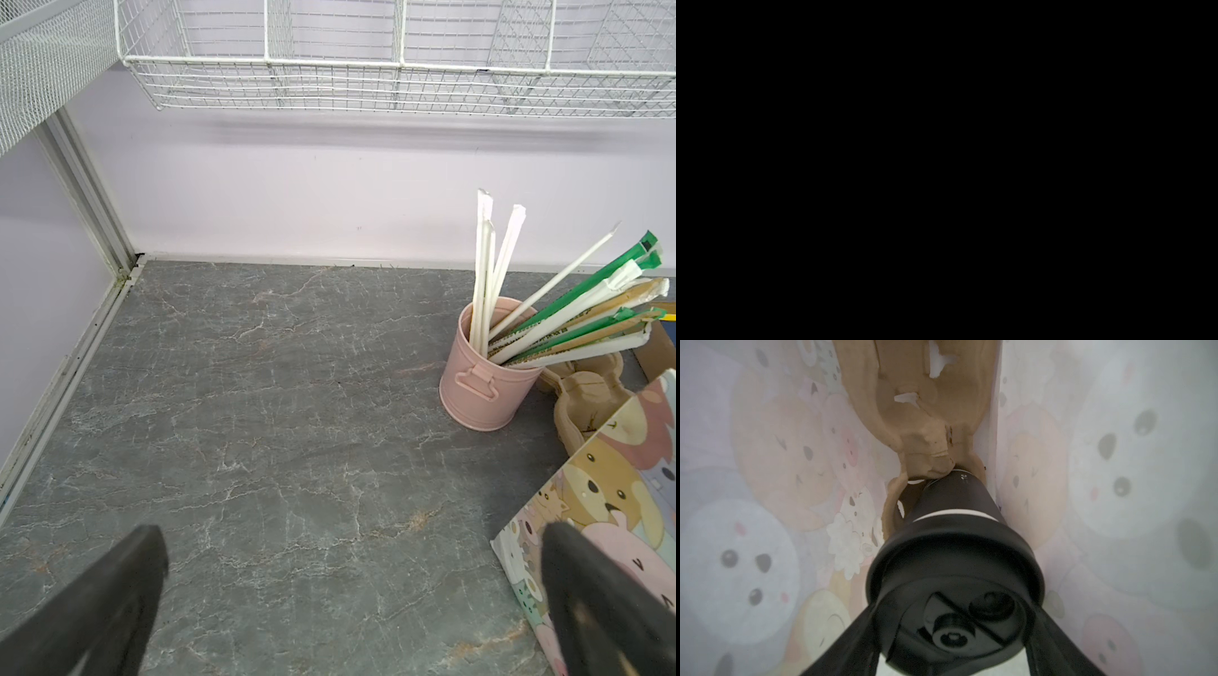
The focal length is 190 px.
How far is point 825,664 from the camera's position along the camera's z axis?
6.1 centimetres

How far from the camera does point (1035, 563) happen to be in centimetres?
7.3

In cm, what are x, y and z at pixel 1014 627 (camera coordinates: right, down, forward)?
(2.4, 4.6, 7.4)

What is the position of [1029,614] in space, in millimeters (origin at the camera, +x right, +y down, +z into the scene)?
(29, 40, 72)

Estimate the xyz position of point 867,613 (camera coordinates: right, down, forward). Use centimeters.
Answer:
(-3.7, 4.6, 8.3)

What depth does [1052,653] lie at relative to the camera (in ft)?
0.203

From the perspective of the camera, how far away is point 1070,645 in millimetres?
61

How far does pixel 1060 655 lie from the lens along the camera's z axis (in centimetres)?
5.9

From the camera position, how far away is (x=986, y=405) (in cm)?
14.7

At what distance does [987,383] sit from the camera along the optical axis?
0.453 ft

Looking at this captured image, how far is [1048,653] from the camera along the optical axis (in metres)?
0.060

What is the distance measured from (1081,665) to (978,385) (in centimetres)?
15.1

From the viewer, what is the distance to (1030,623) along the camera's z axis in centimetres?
7.3
